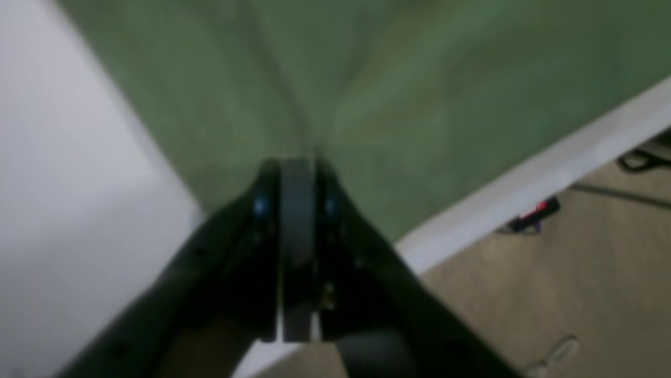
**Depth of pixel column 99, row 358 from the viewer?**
Around 2.2 in.

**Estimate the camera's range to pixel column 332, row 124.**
5.7 in.

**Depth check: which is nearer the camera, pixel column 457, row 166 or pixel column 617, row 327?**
It looks like pixel column 457, row 166 is nearer.

